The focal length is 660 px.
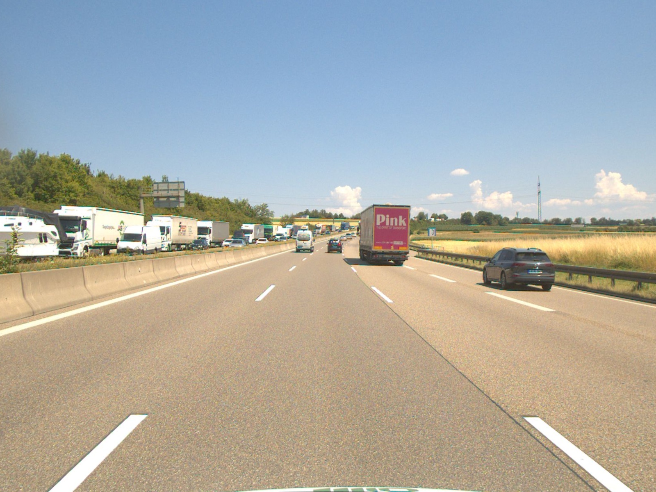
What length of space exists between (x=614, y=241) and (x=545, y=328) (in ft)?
77.4

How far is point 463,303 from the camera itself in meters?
17.8

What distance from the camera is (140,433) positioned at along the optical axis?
545 centimetres

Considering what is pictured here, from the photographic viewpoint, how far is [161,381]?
7.28 meters

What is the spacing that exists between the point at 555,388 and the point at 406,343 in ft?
11.0

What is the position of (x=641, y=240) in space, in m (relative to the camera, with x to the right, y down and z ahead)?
(13.04, -0.21, 27.44)

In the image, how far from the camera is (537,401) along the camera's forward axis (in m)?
6.59

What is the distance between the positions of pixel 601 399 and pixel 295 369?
136 inches

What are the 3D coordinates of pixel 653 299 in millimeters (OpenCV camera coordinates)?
(9496, 1485, 19289)

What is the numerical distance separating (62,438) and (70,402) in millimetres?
1246

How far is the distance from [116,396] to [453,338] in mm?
6071

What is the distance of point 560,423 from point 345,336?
215 inches

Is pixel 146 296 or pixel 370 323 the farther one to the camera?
pixel 146 296

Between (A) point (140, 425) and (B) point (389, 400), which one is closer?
(A) point (140, 425)

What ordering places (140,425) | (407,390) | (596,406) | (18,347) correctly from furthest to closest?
(18,347), (407,390), (596,406), (140,425)

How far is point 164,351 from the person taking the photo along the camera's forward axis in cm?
936

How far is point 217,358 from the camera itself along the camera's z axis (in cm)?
872

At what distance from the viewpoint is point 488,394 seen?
6.83 m

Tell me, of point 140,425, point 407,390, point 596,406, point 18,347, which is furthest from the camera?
point 18,347

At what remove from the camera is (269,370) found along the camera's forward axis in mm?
7945

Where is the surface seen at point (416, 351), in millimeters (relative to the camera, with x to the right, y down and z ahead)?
(1281, 1460, 9569)

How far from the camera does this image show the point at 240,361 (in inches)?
338

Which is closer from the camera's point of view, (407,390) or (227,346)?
(407,390)
